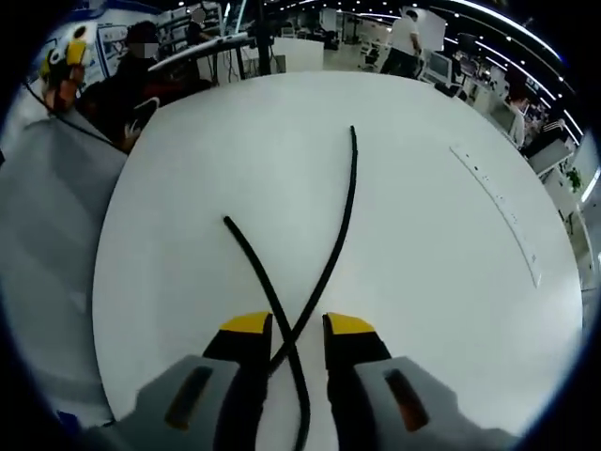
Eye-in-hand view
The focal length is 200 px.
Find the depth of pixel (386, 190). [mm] 196 mm
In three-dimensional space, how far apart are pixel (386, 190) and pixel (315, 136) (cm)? 12 cm
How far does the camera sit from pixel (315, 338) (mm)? 122 mm
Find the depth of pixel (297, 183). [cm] 20 cm
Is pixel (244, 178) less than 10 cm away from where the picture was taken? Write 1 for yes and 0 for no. 0
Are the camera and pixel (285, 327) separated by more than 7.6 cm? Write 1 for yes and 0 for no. 1
